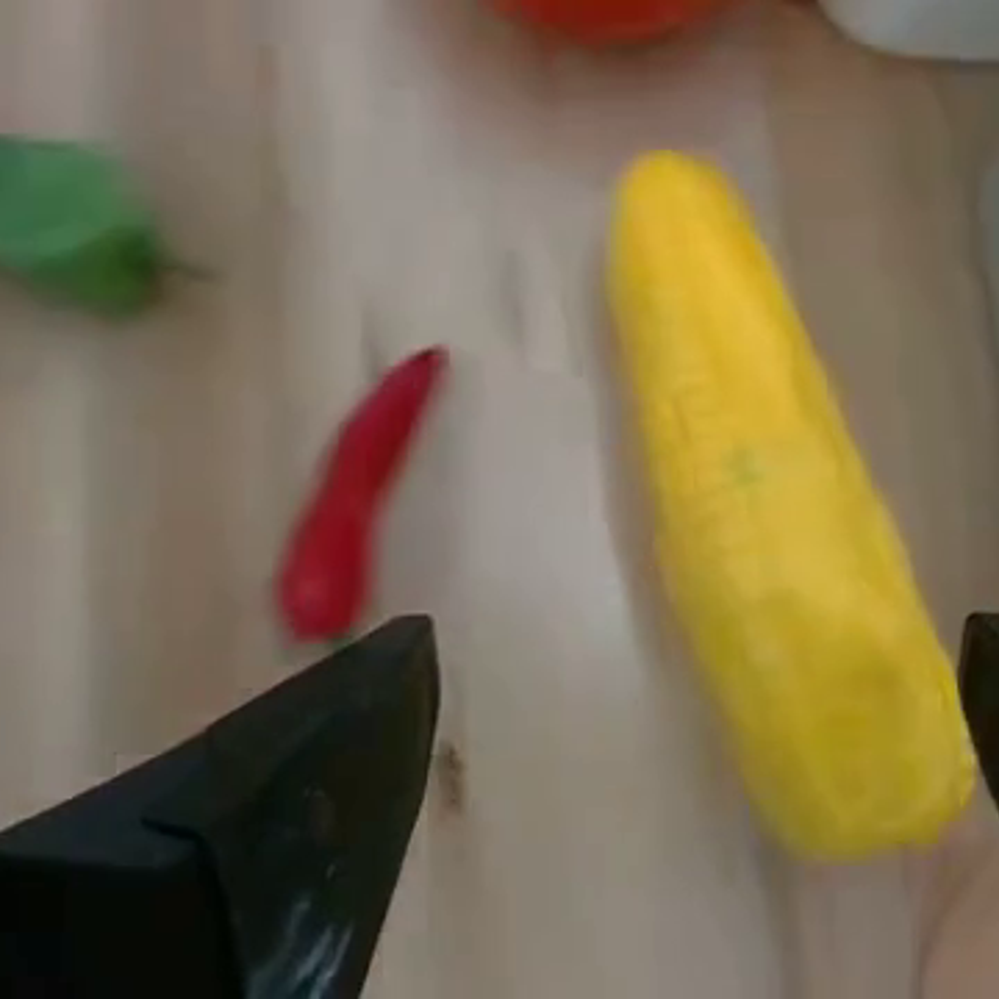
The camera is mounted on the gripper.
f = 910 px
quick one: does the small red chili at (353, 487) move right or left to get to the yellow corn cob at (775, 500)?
right
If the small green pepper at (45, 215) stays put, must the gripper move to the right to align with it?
nope
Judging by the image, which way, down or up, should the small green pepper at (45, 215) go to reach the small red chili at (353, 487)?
down
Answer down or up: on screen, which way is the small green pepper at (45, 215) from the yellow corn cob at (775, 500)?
up
